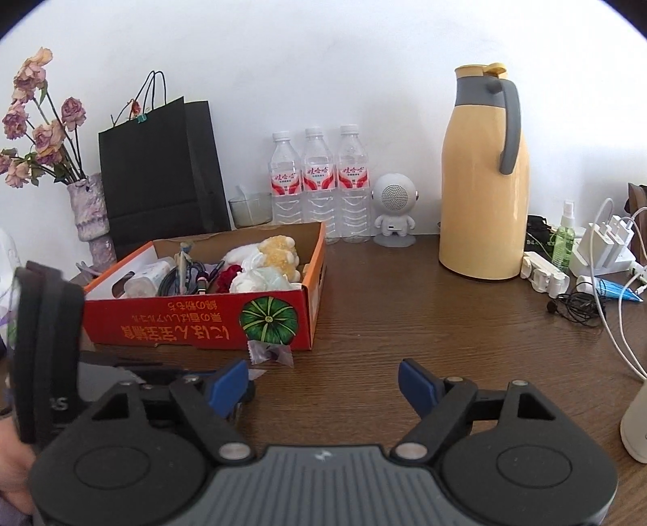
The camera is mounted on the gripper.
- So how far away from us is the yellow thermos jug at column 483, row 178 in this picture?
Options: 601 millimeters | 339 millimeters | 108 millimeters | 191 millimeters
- 339 millimeters
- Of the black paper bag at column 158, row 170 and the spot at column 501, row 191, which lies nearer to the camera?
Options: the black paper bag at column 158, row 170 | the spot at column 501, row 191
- the spot at column 501, row 191
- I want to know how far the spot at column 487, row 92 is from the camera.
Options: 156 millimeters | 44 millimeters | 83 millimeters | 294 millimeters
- 294 millimeters
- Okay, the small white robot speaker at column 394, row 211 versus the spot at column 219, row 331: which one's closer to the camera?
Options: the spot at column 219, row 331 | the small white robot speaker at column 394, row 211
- the spot at column 219, row 331
